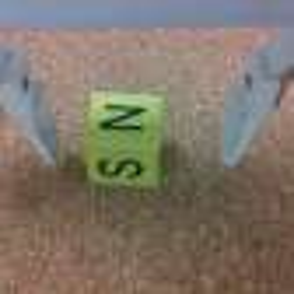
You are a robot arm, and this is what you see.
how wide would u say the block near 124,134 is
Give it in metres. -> A grasp on the block near 124,134 requires a jaw opening of about 0.034 metres.
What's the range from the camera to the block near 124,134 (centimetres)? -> From the viewpoint of this photo, the block near 124,134 is 17.1 centimetres away.
